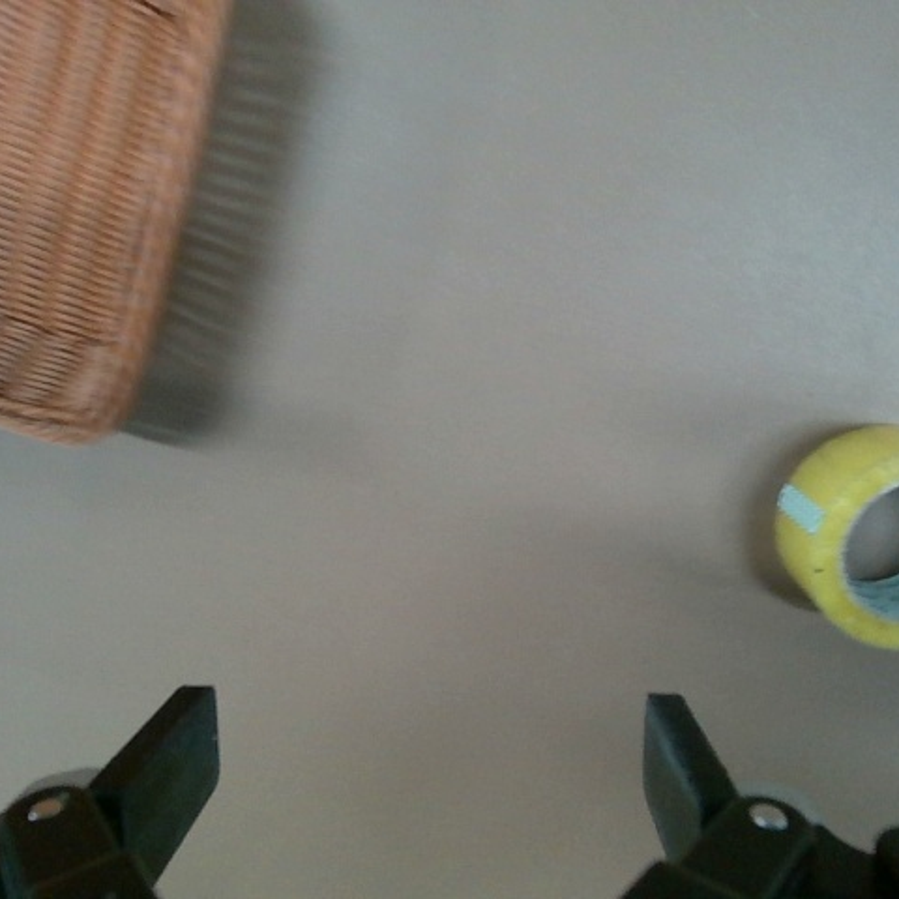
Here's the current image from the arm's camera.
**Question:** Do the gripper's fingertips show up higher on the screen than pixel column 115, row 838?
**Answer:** yes

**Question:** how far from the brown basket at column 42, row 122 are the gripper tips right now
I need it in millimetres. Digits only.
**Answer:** 370

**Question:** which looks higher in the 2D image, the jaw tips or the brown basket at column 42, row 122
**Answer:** the brown basket at column 42, row 122

